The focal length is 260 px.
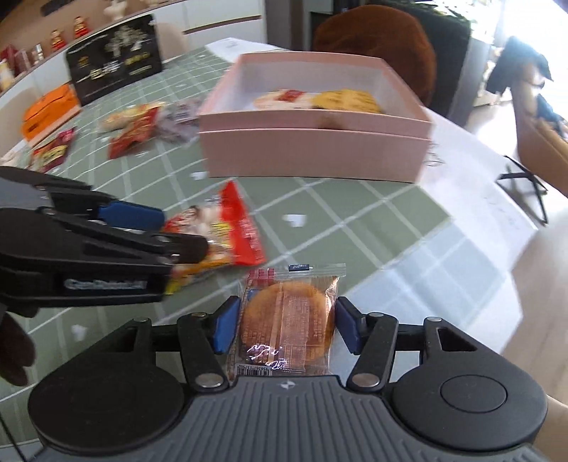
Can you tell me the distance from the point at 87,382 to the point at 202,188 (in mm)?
212

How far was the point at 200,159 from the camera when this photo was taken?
264 millimetres

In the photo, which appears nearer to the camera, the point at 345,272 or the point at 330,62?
the point at 345,272

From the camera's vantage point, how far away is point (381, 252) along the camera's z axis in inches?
7.60

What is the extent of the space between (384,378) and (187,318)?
0.067m

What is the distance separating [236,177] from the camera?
24.2 cm

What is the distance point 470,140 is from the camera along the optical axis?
25.8 cm

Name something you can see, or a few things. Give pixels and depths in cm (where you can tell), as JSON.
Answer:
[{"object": "wrapped cake", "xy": [287, 321], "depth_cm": 12.0}, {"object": "dark garment", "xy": [518, 67]}]

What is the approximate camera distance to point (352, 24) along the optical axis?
0.753 m

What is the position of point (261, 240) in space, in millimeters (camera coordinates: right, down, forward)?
(-20, 0, 202)

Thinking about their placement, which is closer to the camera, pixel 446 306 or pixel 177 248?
pixel 177 248

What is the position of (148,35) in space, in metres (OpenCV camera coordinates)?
(-0.324, -0.478, 0.418)

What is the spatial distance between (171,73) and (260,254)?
1.737 feet

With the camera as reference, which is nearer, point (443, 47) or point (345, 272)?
point (345, 272)

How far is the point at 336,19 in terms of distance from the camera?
78.9 cm

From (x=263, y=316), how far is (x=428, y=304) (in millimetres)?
121

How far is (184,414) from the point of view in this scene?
0.045 m

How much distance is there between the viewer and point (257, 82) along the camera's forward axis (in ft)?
1.097
